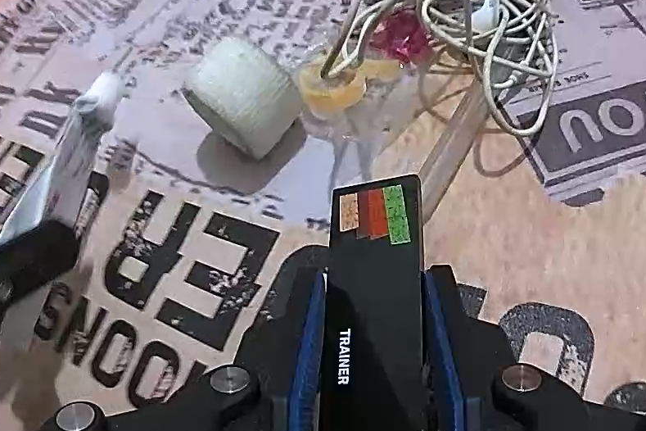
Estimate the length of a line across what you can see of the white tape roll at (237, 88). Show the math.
Physical span ≈ 3.6 cm
Edges: (201, 59), (286, 131)
Span in pixels = √((286 − 201)² + (131 − 59)²) = 111 px
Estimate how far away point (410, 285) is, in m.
0.116
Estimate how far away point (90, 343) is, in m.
0.144
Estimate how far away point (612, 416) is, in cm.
6.9
